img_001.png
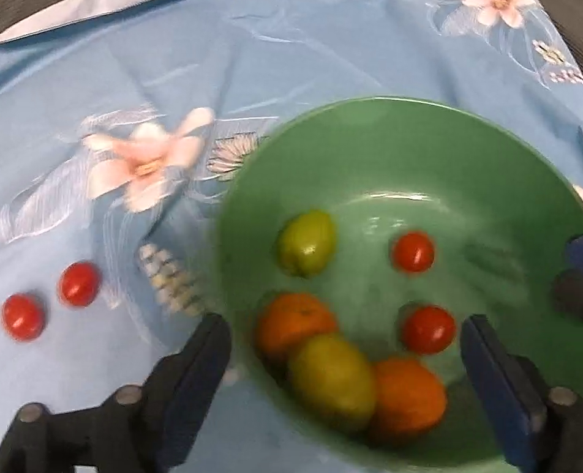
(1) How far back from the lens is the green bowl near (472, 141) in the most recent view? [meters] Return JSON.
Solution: {"answer_m": 0.213}
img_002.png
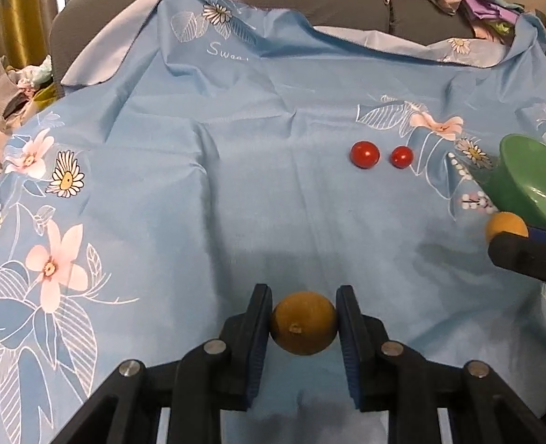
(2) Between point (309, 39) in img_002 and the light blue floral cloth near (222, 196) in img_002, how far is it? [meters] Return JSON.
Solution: {"answer_m": 0.417}
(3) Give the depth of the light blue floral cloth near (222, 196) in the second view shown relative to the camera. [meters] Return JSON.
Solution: {"answer_m": 0.265}
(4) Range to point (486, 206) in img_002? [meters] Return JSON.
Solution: {"answer_m": 0.231}
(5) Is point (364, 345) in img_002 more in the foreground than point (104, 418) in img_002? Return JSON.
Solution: {"answer": false}
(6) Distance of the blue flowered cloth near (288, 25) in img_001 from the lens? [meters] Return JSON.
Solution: {"answer_m": 0.402}
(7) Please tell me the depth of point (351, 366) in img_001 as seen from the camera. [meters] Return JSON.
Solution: {"answer_m": 0.147}
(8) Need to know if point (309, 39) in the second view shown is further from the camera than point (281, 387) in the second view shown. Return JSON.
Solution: {"answer": true}
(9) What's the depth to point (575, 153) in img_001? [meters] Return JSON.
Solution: {"answer_m": 0.319}
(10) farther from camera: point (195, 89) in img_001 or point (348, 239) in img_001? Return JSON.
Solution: {"answer": "point (195, 89) in img_001"}
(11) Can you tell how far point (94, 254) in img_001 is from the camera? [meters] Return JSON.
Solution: {"answer_m": 0.225}
